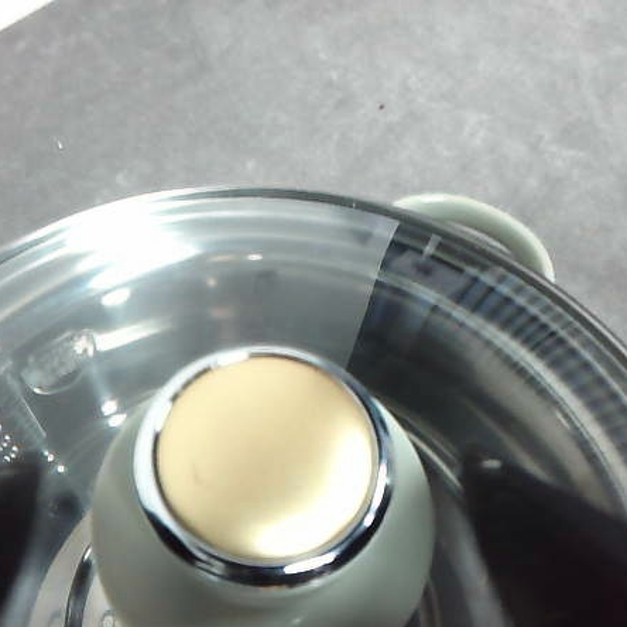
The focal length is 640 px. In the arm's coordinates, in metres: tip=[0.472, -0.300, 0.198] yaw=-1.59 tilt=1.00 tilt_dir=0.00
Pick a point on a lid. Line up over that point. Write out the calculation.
Lid: at (31, 359)
Spot straight below the gripper: (249, 469)
Gap right in the image ≈ -0.069 m
Gap up in the image ≈ 0.058 m
Image right, in the arm's axes = (cos(yaw), sin(yaw)) = (cos(-1.59), sin(-1.59)) = (-0.019, -1.000)
Image up, in the arm's axes = (-sin(yaw), cos(yaw)) = (1.000, -0.019)
Move = gap right * image right + gap up * image up = -0.069 * (-0.019, -1.000) + 0.058 * (1.000, -0.019) = (0.059, 0.068) m
New position = tip + move = (0.472, -0.300) + (0.059, 0.068) = (0.531, -0.232) m
Length of the move = sqrt(0.059^2 + 0.068^2) = 0.090 m
Lined up before the move (within 0.02 m)? 0.090 >= 0.02, so no
